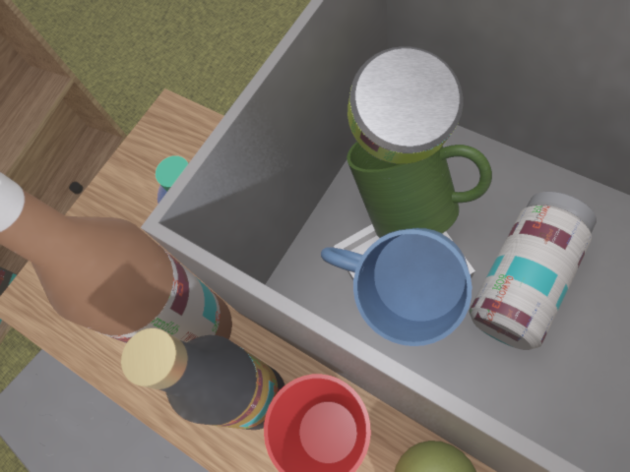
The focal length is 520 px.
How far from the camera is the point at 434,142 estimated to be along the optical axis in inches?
14.95

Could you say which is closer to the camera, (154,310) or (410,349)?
(154,310)

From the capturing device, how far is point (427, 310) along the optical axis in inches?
17.49

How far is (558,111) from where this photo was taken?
0.461 meters

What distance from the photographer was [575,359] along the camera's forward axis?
455mm

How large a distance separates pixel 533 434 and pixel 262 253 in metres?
0.281

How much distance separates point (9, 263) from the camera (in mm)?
1653

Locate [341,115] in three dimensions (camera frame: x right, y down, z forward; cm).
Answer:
(2.5, -11.4, 49.1)

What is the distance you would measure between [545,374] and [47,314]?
0.495m

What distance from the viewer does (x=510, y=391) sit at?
453 millimetres

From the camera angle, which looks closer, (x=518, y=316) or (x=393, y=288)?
(x=518, y=316)

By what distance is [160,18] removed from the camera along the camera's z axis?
1991 millimetres

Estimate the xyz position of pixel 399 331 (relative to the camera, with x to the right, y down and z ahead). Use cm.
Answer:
(6.4, 7.3, 39.5)

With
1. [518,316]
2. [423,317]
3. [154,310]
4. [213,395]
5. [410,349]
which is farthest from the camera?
[410,349]

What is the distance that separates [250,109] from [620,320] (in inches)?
14.69

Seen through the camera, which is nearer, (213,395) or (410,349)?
(213,395)

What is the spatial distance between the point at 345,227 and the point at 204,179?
0.223m

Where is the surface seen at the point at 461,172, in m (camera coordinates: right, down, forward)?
(0.152, -0.066, 0.538)

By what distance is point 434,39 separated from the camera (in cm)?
46.9

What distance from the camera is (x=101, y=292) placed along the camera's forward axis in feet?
1.042

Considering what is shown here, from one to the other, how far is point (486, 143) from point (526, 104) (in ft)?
0.249

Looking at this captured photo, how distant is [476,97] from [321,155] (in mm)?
163

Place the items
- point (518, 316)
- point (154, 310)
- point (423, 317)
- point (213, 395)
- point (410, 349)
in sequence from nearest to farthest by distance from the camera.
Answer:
1. point (213, 395)
2. point (154, 310)
3. point (518, 316)
4. point (423, 317)
5. point (410, 349)
